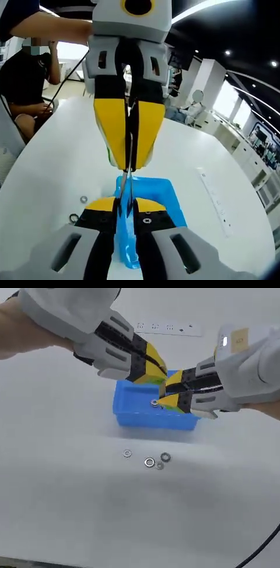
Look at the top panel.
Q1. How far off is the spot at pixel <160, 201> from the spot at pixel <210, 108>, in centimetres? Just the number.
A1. 469.1

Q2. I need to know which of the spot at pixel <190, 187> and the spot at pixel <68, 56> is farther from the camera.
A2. spot at pixel <68, 56>

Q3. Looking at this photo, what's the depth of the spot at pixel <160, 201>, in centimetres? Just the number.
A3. 26.0

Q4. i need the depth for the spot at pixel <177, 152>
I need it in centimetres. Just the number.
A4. 49.2

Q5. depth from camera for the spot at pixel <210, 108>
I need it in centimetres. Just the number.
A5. 394.4

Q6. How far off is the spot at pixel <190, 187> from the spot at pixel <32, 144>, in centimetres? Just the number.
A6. 48.1

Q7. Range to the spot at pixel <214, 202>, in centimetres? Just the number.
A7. 32.4

